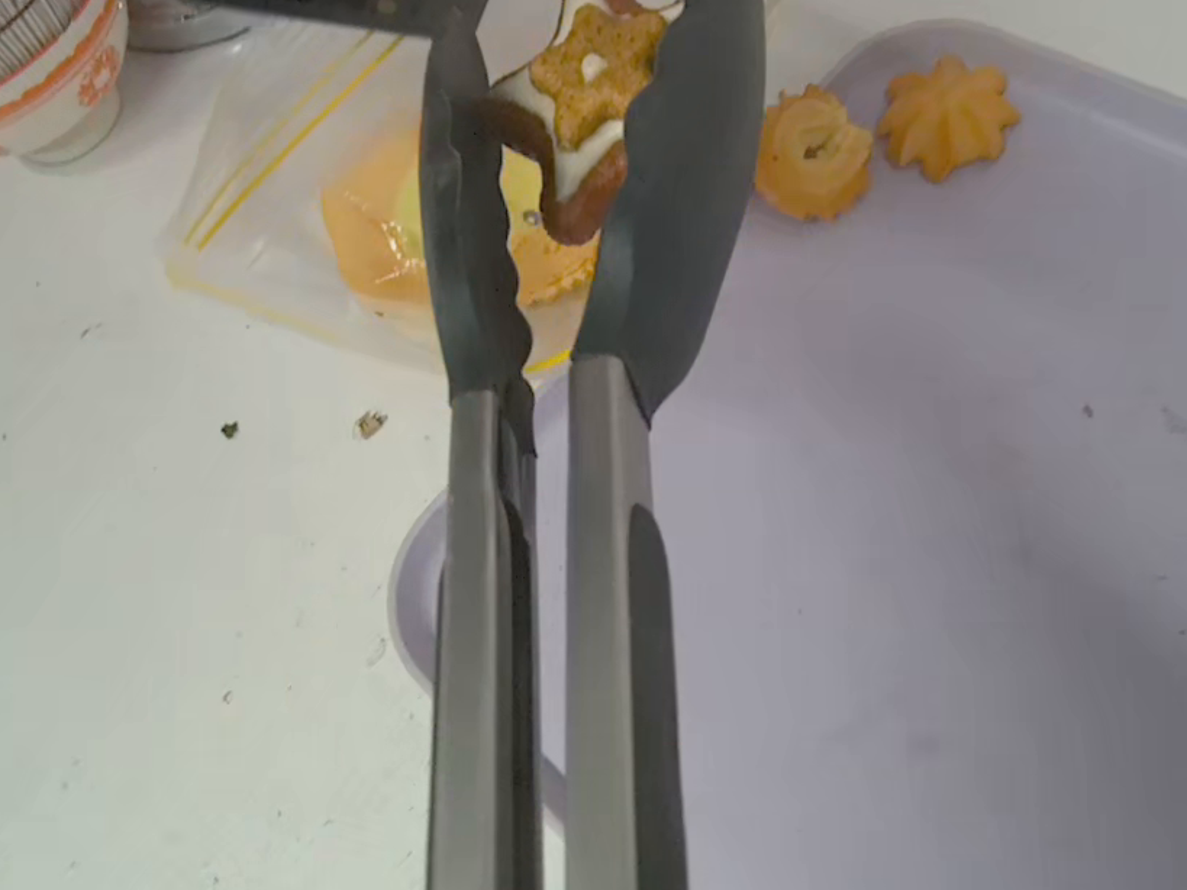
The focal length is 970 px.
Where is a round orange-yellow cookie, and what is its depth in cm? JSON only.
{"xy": [812, 145], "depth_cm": 31.9}
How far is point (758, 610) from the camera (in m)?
0.266
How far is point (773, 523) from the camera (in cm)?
27.6
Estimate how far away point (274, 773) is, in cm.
28.1
